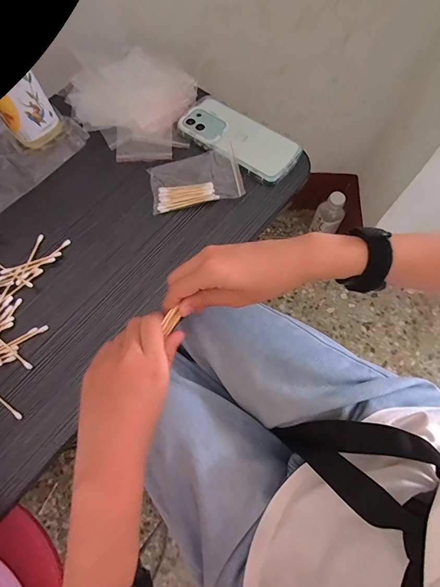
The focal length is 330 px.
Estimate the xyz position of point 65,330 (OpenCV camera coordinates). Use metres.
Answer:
(-0.174, 0.042, 0.372)

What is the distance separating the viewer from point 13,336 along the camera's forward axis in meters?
0.365

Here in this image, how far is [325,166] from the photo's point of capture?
800 mm

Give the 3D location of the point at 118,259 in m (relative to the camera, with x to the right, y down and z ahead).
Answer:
(-0.125, -0.042, 0.403)

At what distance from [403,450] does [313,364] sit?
0.122m

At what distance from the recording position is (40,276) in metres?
0.392

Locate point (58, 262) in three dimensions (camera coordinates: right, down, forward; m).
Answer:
(-0.196, -0.038, 0.398)

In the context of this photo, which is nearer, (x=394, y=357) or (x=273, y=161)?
(x=273, y=161)

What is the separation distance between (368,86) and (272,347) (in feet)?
1.729

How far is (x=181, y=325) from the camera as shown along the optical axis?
40.5cm

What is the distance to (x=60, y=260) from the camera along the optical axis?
39.9 cm

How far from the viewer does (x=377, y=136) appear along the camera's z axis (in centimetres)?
65.8

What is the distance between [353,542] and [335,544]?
17mm

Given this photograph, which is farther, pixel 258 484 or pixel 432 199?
pixel 432 199

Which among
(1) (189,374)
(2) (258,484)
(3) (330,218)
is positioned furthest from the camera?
(3) (330,218)

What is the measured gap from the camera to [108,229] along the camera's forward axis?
0.414 metres

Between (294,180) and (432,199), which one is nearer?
(294,180)

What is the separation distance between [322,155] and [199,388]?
631 mm

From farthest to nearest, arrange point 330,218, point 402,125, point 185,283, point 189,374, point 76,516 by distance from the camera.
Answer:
point 330,218 → point 402,125 → point 189,374 → point 185,283 → point 76,516

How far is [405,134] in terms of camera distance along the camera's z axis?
616 millimetres

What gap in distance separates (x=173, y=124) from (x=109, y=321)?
0.288 meters

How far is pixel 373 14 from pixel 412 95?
0.140 m

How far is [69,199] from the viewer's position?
1.411ft
